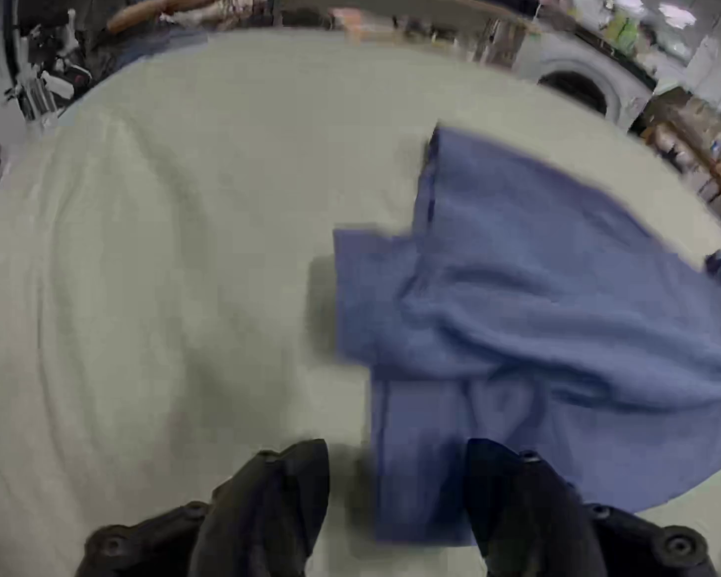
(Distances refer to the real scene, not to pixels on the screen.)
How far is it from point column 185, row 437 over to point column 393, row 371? 9.5 cm
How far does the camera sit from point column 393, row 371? 11.7 cm
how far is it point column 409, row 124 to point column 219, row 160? 16.3 cm
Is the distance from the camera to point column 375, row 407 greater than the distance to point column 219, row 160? no
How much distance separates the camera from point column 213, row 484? 8.5 cm
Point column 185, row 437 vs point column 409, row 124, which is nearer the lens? point column 185, row 437
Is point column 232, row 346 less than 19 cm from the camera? yes
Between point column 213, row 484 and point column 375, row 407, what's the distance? 7.6 cm
